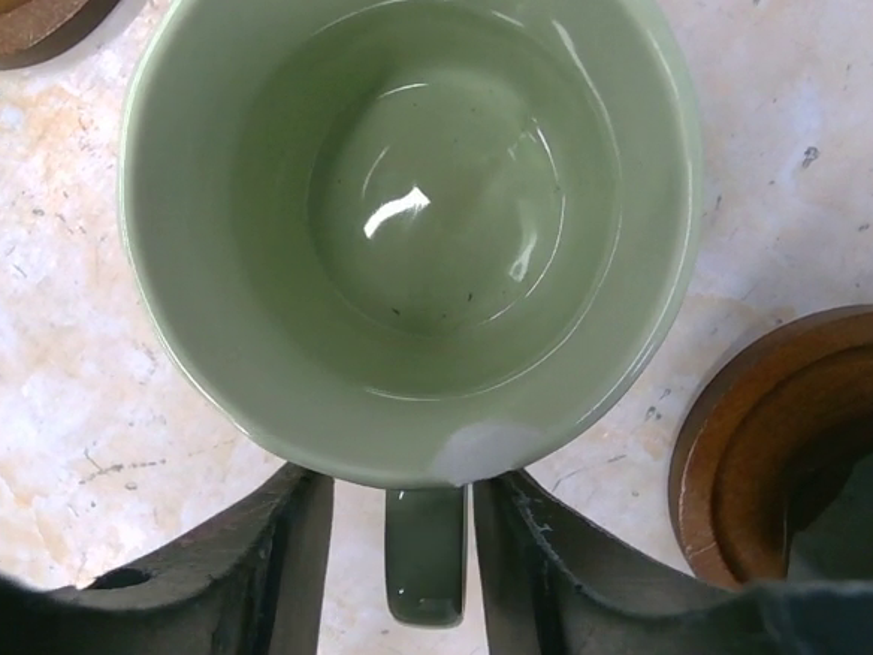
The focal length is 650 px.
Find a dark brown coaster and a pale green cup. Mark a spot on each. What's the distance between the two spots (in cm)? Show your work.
Dark brown coaster: at (861, 374), depth ≈ 17.9 cm
Pale green cup: at (413, 163), depth ≈ 16.1 cm
Difference in the image plane ≈ 13.6 cm
Depth difference = 17.9 − 16.1 = 1.8 cm
Distance = √(difference in the image plane² + depth difference²) = √(13.6² + 1.8²) = 13.7 cm
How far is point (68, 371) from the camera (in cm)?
20.8
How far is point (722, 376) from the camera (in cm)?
19.0
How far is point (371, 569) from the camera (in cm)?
21.6
